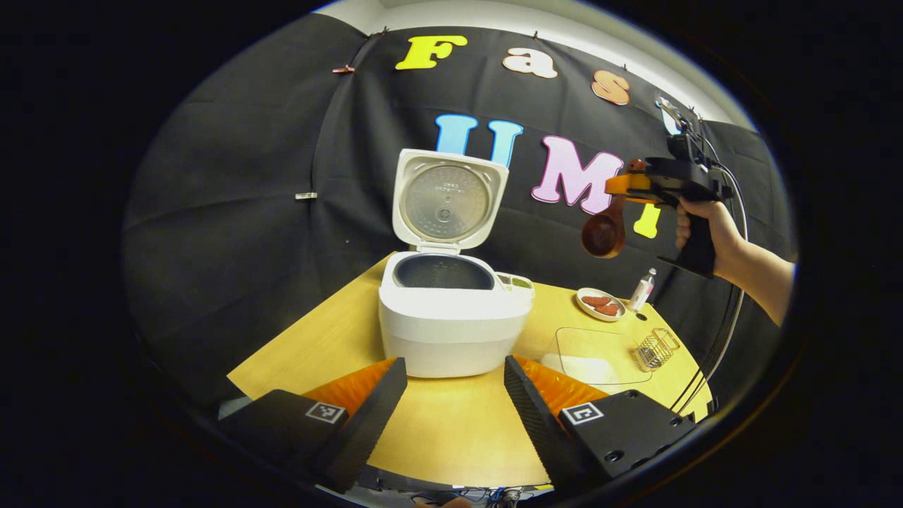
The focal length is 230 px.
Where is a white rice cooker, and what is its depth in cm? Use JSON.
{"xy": [456, 305], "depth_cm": 29.5}
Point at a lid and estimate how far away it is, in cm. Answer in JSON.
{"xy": [449, 184], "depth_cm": 47.4}
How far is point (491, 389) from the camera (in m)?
0.345
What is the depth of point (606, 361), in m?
0.388
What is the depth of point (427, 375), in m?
0.335
